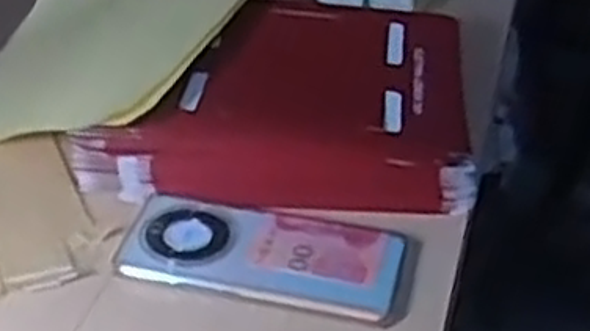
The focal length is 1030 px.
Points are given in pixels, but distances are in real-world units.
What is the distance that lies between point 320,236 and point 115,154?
0.458 feet

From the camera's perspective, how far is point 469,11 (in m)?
0.941

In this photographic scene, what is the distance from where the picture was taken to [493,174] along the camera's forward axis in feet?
4.185

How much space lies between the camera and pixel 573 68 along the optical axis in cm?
199.7

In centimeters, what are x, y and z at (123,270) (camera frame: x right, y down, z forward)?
(-9.9, 6.1, 59.4)

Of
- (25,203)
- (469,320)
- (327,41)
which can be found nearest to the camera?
(25,203)

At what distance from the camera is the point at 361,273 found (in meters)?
0.598

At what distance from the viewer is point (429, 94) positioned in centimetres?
69.9

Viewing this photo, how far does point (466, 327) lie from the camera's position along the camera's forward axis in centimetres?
142.1

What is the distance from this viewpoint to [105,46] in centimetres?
80.6

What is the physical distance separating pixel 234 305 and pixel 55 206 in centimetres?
14.2

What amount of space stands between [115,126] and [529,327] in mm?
900

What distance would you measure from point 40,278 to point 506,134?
31.31 inches

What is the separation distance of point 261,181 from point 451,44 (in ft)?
0.667

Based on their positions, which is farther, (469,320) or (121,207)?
(469,320)

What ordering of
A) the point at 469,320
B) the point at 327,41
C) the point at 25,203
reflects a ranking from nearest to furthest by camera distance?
the point at 25,203, the point at 327,41, the point at 469,320

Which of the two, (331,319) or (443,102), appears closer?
(331,319)

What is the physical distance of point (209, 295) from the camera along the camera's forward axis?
0.586 metres

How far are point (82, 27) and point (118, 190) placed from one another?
0.200 m

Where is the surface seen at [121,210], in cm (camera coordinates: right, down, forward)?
(-11.3, 3.0, 66.8)

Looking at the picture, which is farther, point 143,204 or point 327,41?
point 327,41

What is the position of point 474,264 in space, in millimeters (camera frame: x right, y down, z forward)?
(242, 133, 1416)

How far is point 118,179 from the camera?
0.656 metres
